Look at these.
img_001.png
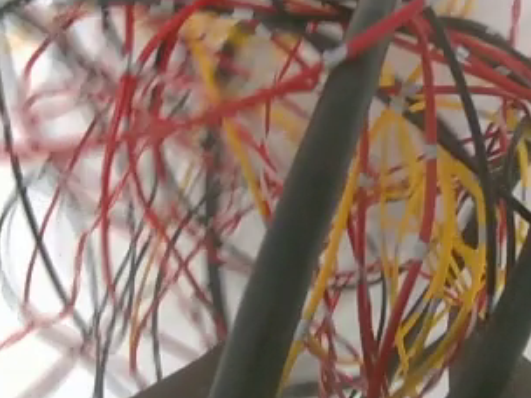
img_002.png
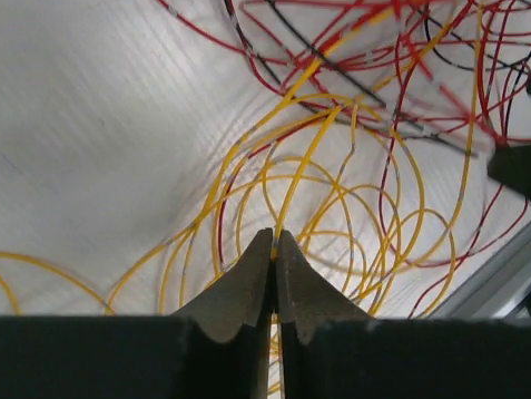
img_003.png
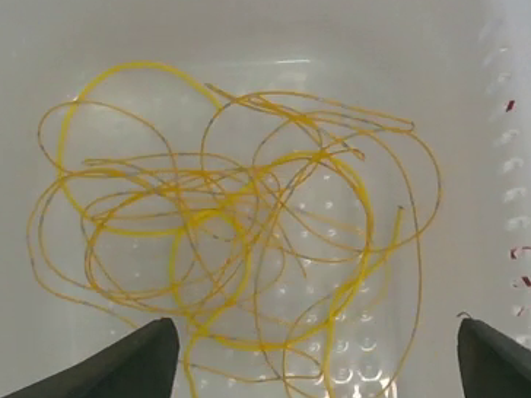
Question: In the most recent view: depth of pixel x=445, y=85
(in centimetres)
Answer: 29.4

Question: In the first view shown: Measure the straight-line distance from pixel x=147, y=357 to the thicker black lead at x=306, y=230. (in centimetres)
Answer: 21.9

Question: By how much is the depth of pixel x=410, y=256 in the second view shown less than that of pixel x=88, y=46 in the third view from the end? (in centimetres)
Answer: 4.1

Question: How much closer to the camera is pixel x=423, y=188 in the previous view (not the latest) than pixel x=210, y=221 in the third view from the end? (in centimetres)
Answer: 4.6

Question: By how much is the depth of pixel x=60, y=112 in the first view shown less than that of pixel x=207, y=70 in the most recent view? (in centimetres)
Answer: 9.1

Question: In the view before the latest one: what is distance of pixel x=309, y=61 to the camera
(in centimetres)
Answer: 17.6

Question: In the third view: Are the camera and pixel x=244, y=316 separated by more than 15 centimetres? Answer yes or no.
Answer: yes

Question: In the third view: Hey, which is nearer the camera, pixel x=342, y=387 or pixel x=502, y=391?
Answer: pixel x=502, y=391

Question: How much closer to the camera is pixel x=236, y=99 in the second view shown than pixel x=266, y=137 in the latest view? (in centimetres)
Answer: 20.1

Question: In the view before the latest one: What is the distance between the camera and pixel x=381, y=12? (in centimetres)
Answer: 18.1

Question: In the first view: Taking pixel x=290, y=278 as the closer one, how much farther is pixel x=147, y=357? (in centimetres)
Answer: 20.7

